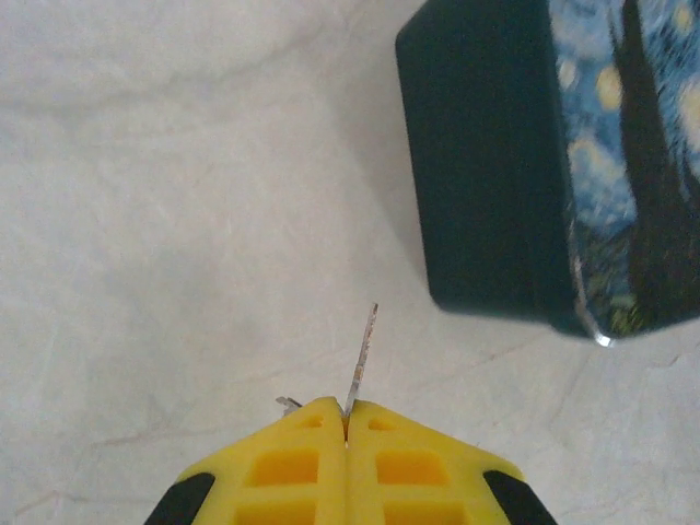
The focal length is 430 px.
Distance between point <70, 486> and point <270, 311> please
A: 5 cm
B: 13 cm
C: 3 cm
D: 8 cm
D
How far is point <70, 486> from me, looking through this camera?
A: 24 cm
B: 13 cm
B
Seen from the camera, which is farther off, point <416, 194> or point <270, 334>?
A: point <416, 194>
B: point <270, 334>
A
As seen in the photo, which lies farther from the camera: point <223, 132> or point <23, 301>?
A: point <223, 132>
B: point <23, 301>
A
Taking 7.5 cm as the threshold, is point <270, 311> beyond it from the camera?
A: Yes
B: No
A
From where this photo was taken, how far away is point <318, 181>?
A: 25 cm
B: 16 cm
B
